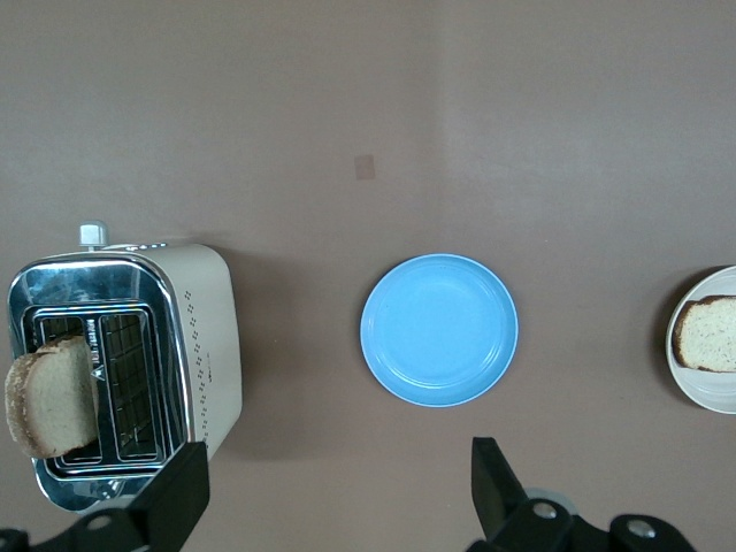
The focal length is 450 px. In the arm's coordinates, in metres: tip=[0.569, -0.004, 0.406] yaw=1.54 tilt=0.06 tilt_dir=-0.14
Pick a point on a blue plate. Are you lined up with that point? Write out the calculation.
Blue plate: pixel (441, 322)
Where the gripper would land: (365, 281)
Offset right in the image ≈ 0.096 m
Offset up in the image ≈ -0.055 m
Image right, in the arm's axes = (cos(yaw), sin(yaw)) = (cos(1.54), sin(1.54)) = (0.031, 1.000)
Image up, in the arm's axes = (-sin(yaw), cos(yaw)) = (-1.000, 0.031)
Move = offset right × image right + offset up × image up = 0.096 × (0.031, 1.000) + (-0.055) × (-1.000, 0.031) = (0.058, 0.094) m
Goal = tip + move = (0.569, -0.004) + (0.058, 0.094) = (0.627, 0.090) m
Distance to move = √(0.058² + 0.094²) = 0.110 m
Lined up (within 0.02 m)? 0.110 ≥ 0.02, so no
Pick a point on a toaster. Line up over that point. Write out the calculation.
Toaster: pixel (152, 305)
Where the gripper would land: (365, 281)
Offset right in the image ≈ -0.185 m
Offset up in the image ≈ 0.010 m (measured in the arm's xy plane; from this camera angle, the point appears below the landing spot)
Image right, in the arm's axes = (cos(yaw), sin(yaw)) = (cos(1.54), sin(1.54)) = (0.031, 1.000)
Image up, in the arm's axes = (-sin(yaw), cos(yaw)) = (-1.000, 0.031)
Move = offset right × image right + offset up × image up = -0.185 × (0.031, 1.000) + 0.010 × (-1.000, 0.031) = (-0.016, -0.185) m
Goal = tip + move = (0.569, -0.004) + (-0.016, -0.185) = (0.553, -0.189) m
Distance to move = √((-0.016)² + (-0.185)²) = 0.186 m
Lined up before the move (within 0.02 m)? 0.186 ≥ 0.02, so no
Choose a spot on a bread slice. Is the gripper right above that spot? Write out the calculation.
Bread slice: pixel (50, 385)
Where the gripper would land: (365, 281)
Offset right in the image ≈ -0.268 m
Offset up in the image ≈ -0.053 m
Image right, in the arm's axes = (cos(yaw), sin(yaw)) = (cos(1.54), sin(1.54)) = (0.031, 1.000)
Image up, in the arm's axes = (-sin(yaw), cos(yaw)) = (-1.000, 0.031)
Move = offset right × image right + offset up × image up = -0.268 × (0.031, 1.000) + (-0.053) × (-1.000, 0.031) = (0.045, -0.270) m
Goal = tip + move = (0.569, -0.004) + (0.045, -0.270) = (0.614, -0.274) m
Distance to move = √(0.045² + (-0.270)²) = 0.274 m
Lined up (within 0.02 m)? 0.274 ≥ 0.02, so no
